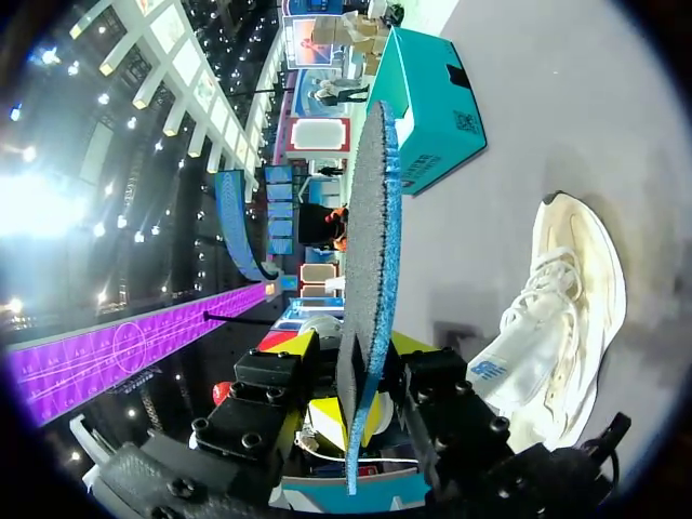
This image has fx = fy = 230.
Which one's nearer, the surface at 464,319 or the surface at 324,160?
The surface at 464,319
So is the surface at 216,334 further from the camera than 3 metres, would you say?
Yes
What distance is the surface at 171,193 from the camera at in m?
4.67 metres
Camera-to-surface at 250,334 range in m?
6.80 metres
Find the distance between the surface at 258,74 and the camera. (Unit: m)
6.83 metres
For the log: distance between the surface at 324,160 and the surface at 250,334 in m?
6.50 metres
